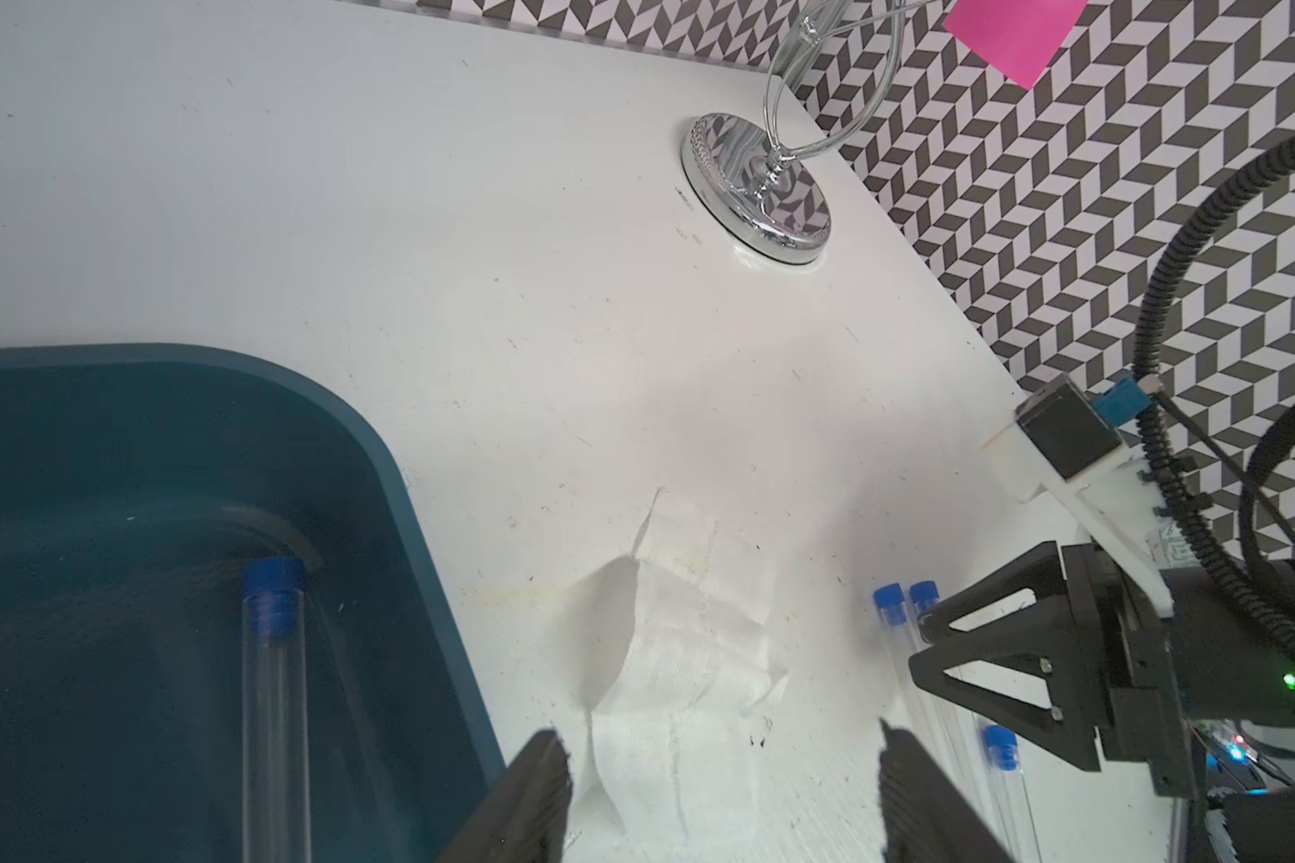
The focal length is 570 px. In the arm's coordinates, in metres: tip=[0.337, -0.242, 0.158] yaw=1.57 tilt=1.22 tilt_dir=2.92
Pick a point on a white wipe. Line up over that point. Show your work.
White wipe: pixel (673, 746)
Going straight down, the gripper lands at: (480, 831)
Error right in the picture ≈ 0.070 m
Error up in the picture ≈ 0.030 m
Picture right, in the arm's axes = (cos(yaw), sin(yaw)) = (cos(1.57), sin(1.57)) = (0.001, 1.000)
Picture up, in the arm's axes = (-sin(yaw), cos(yaw)) = (-1.000, 0.001)
Move = error right * picture right + error up * picture up = 0.070 * (0.001, 1.000) + 0.030 * (-1.000, 0.001) = (-0.030, 0.070) m
Goal = tip + move = (0.337, -0.242) + (-0.030, 0.070) = (0.307, -0.172) m
Length of the move = sqrt((-0.030)^2 + 0.070^2) = 0.076 m
Lined up already (within 0.02 m)? 0.076 >= 0.02, so no
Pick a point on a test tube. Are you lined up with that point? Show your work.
Test tube: pixel (273, 582)
Going straight down, the gripper lands at: (480, 831)
Error right in the picture ≈ -0.083 m
Error up in the picture ≈ 0.057 m
Picture right, in the arm's axes = (cos(yaw), sin(yaw)) = (cos(1.57), sin(1.57)) = (0.001, 1.000)
Picture up, in the arm's axes = (-sin(yaw), cos(yaw)) = (-1.000, 0.001)
Move = error right * picture right + error up * picture up = -0.083 * (0.001, 1.000) + 0.057 * (-1.000, 0.001) = (-0.057, -0.083) m
Goal = tip + move = (0.337, -0.242) + (-0.057, -0.083) = (0.280, -0.325) m
Length of the move = sqrt((-0.057)^2 + (-0.083)^2) = 0.101 m
Lined up (within 0.02 m)? 0.101 >= 0.02, so no
